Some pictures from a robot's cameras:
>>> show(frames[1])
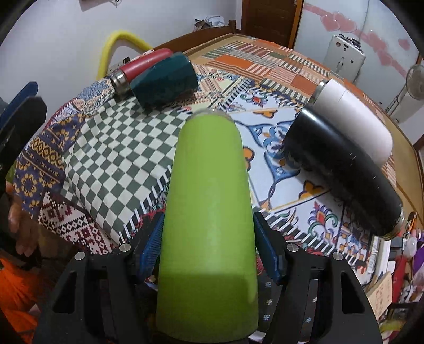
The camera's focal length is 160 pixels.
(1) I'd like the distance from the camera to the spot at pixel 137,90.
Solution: about 18.8 centimeters
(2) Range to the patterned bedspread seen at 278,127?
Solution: about 20.8 centimeters
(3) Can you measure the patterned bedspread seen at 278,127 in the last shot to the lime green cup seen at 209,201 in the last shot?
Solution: about 17.6 centimeters
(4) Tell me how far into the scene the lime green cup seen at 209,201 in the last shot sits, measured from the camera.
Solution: about 8.8 centimeters
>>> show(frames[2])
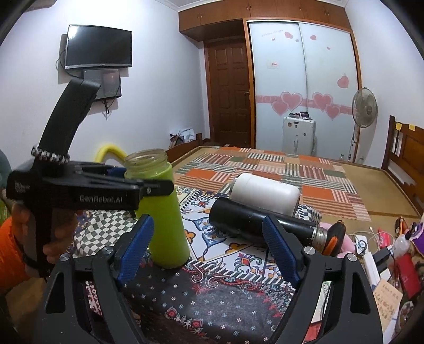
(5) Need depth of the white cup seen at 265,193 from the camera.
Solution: about 29.1 centimeters
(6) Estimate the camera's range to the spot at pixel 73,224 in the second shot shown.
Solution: about 11.1 centimeters
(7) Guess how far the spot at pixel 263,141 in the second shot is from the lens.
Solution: about 211.8 centimeters
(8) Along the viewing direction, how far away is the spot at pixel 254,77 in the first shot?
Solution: about 58.3 centimeters
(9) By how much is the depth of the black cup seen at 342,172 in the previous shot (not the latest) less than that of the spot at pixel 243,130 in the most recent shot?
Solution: 263.5 centimeters
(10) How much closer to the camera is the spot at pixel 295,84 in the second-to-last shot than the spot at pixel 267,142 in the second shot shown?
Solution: 152.0 centimeters
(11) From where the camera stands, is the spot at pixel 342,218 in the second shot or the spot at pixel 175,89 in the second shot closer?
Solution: the spot at pixel 342,218 in the second shot
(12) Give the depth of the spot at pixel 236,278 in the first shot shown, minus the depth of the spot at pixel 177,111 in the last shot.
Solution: -212.1 centimeters
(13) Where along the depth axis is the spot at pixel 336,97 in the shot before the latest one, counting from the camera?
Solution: about 13.9 centimeters
